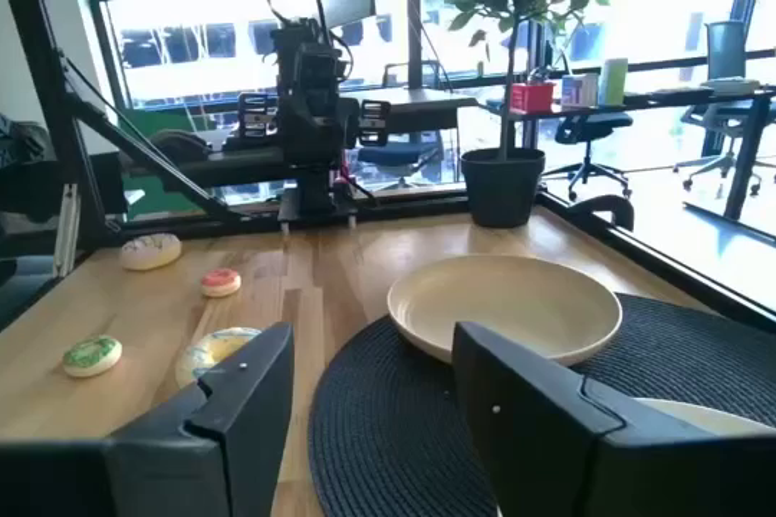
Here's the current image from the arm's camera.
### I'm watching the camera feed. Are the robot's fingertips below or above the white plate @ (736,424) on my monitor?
above

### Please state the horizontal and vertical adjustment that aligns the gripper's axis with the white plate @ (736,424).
right 23 cm / down 13 cm

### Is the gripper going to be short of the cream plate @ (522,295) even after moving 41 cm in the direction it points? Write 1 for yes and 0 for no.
0

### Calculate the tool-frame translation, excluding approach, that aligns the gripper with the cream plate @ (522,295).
right 17 cm / down 14 cm

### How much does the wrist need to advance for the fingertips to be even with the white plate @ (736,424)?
13 cm

